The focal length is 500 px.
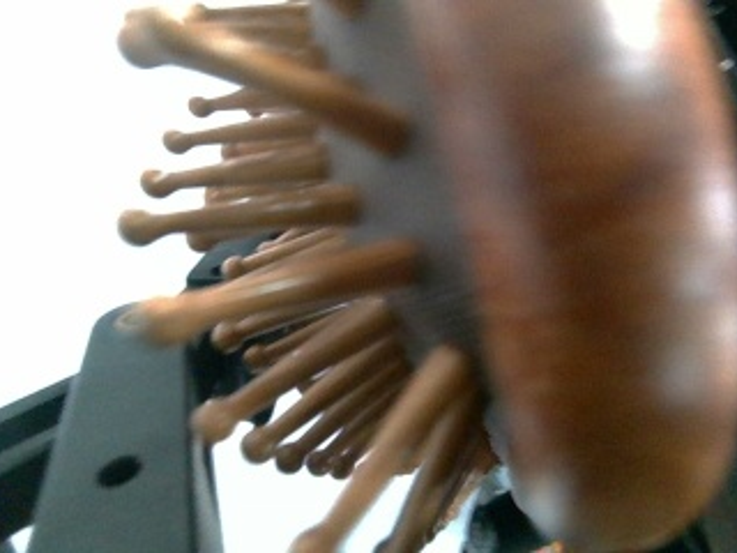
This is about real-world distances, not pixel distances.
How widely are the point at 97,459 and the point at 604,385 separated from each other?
6.1 cm

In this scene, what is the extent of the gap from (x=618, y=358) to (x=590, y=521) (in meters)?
0.023

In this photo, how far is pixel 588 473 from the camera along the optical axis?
0.059 m

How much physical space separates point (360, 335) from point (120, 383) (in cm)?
3.5

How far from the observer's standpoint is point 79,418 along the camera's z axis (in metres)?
0.067

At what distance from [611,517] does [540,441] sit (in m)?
0.014

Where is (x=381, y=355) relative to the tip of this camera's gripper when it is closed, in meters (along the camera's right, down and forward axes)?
(-0.009, 0.018, -0.025)

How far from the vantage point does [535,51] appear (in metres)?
0.049

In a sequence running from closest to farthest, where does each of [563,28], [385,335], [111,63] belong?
[563,28] → [385,335] → [111,63]

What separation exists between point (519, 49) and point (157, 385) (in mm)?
63

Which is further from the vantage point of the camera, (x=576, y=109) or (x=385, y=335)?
(x=385, y=335)

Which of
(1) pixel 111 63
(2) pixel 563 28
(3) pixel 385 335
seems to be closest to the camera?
(2) pixel 563 28

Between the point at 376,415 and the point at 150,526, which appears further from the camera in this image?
the point at 376,415

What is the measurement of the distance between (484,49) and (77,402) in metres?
0.068

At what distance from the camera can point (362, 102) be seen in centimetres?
6.5

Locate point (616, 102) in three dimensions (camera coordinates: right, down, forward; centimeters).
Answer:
(2.5, -1.8, 4.9)

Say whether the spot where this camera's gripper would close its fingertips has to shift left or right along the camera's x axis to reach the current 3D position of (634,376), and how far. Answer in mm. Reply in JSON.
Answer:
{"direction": "right", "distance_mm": 19}

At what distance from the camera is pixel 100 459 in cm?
6.2

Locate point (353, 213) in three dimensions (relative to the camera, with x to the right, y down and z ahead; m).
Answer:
(-0.002, -0.010, 0.077)

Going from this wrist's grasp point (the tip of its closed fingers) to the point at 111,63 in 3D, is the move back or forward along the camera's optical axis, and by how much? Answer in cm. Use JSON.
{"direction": "forward", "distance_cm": 16.6}

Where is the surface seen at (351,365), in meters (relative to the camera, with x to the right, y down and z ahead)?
(-0.003, 0.014, 0.082)

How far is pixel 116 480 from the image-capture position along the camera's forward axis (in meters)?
0.063

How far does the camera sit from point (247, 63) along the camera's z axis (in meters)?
0.063

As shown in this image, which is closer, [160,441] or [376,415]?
[160,441]

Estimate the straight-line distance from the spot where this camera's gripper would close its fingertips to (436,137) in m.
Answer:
0.051

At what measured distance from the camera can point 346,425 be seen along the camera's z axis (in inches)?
3.34

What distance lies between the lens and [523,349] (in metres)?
0.057
